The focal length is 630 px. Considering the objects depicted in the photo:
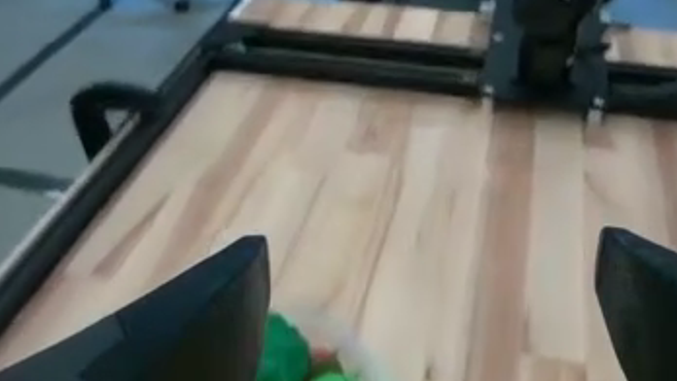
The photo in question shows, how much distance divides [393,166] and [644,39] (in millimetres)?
378

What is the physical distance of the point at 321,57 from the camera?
716mm

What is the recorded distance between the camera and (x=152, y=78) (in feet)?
7.808

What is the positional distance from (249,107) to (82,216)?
20.4 cm

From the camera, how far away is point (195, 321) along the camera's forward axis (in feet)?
0.249

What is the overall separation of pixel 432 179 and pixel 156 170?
25.7 centimetres

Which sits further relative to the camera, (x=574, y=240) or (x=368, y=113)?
(x=368, y=113)

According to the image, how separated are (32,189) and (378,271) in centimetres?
173.0

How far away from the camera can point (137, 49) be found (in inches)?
100.72

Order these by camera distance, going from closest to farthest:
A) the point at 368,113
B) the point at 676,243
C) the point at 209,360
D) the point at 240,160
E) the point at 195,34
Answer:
the point at 209,360, the point at 676,243, the point at 240,160, the point at 368,113, the point at 195,34

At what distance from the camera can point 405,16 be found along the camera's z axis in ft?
2.591

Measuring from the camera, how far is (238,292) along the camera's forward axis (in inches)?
3.50

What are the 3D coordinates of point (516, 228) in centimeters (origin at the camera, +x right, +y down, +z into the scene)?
(14.7, 3.1, 51.8)

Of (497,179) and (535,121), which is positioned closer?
(497,179)

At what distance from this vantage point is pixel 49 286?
1.646ft

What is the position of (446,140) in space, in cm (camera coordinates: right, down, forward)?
(10.6, -4.9, 60.9)

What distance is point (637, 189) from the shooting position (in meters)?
0.542

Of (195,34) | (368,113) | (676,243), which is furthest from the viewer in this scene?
(195,34)

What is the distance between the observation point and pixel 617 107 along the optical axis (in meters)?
0.619

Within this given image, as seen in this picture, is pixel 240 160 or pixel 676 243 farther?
pixel 240 160

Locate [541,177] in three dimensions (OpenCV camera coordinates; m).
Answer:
(0.183, -0.012, 0.560)

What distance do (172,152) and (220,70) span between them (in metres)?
0.149

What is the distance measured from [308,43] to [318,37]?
0.52 inches
